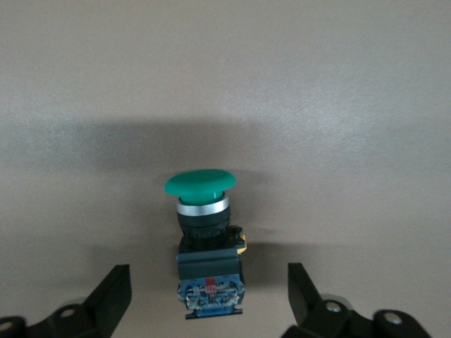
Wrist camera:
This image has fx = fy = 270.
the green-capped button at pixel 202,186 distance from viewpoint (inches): 6
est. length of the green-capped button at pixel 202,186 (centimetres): 4
